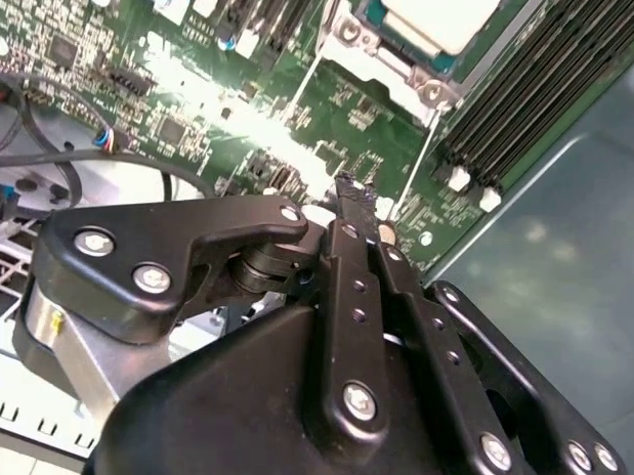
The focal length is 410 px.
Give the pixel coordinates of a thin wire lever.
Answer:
(417, 163)

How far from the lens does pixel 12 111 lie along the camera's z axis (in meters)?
0.200

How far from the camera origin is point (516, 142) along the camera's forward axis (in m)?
0.199

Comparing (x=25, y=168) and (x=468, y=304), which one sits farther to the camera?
(x=25, y=168)

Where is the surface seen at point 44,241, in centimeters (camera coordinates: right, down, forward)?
(-4.5, 0.1, 6.6)

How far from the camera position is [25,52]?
0.612ft

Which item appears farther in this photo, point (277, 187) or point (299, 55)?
point (277, 187)

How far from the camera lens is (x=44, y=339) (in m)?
0.073

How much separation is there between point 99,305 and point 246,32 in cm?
13.8

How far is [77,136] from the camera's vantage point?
21.9 cm

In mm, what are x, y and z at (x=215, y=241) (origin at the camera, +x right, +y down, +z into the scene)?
(-23, 1, 90)

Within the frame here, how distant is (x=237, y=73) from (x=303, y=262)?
0.117 metres

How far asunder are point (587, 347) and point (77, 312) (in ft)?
0.978

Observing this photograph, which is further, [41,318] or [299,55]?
[299,55]

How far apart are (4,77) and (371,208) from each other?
18.2cm

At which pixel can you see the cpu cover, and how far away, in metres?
(396, 63), 0.178 metres

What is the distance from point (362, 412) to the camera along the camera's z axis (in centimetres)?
6.1

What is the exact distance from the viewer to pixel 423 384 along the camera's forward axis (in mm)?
81

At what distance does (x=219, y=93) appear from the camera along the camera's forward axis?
19.4 centimetres
